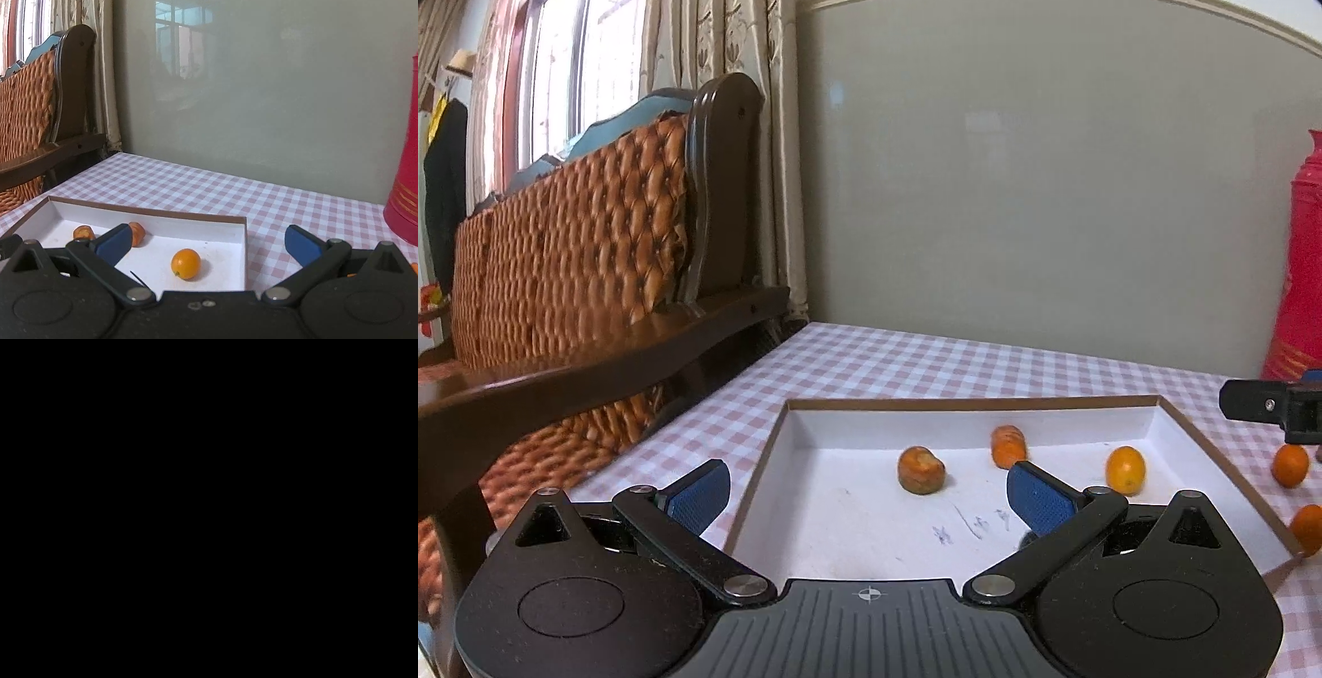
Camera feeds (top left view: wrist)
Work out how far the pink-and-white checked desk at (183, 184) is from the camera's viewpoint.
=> Close to 48.4 cm.
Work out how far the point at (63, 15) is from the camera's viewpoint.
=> Close to 56.0 cm.
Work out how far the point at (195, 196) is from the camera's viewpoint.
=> Close to 44.0 cm.
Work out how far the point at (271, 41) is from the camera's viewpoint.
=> Close to 41.2 cm.
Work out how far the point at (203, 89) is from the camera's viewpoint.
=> Close to 52.5 cm.
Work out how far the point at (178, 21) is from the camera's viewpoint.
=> Close to 48.8 cm.
